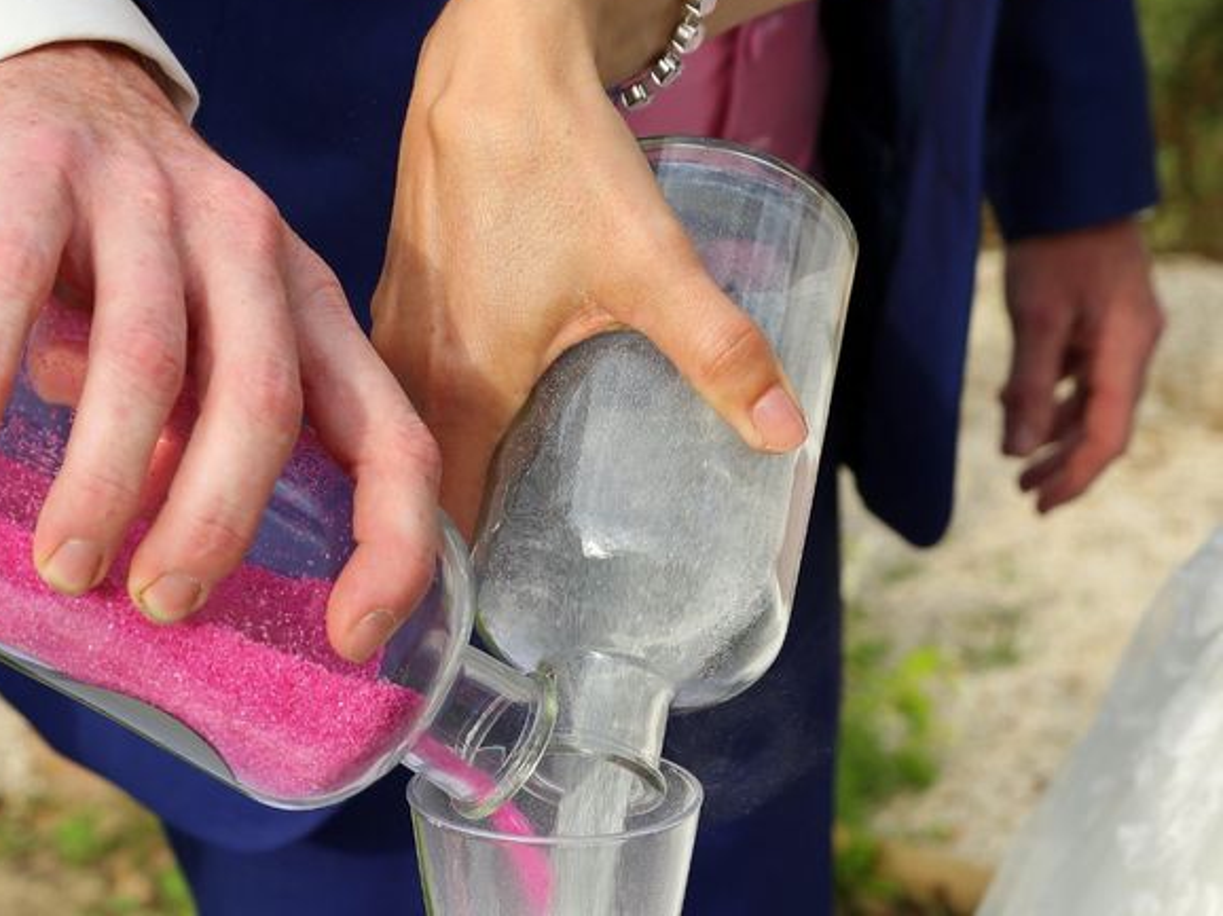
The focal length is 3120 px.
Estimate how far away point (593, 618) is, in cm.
72.6
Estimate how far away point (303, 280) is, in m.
0.679
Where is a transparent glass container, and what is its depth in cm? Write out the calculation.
Position in the image: (669, 474)
Endpoints: (574, 741), (777, 163)
Apparent size = √((777 − 574)² + (741 − 163)²) = 613 px
Real size ≈ 14.2 cm
Distance = focal length × real size ÷ apparent size = 3120 × 14.2 ÷ 613 = 72.3 cm
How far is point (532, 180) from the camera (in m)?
0.721
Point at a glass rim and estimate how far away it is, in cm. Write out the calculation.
Position in the image: (606, 838)
Endpoints: (415, 819), (699, 809)
Apparent size = √((699 − 415)² + (819 − 809)²) = 284 px
Real size ≈ 6.4 cm
Distance = focal length × real size ÷ apparent size = 3120 × 6.4 ÷ 284 = 70.3 cm
